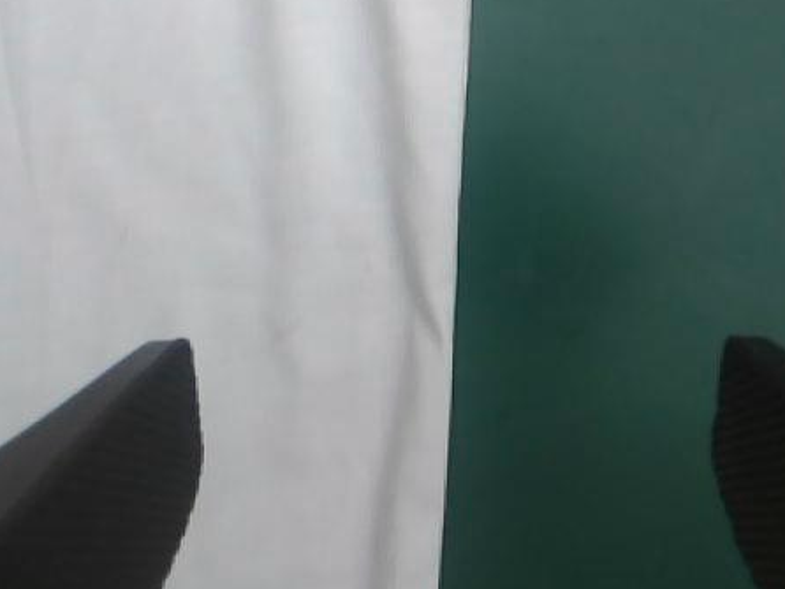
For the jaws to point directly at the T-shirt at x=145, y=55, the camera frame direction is up.
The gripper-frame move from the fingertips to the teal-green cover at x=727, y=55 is 8cm right, 2cm up and 14cm forward.
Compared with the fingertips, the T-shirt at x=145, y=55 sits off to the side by 9cm left.
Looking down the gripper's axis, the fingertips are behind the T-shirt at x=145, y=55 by 15cm.
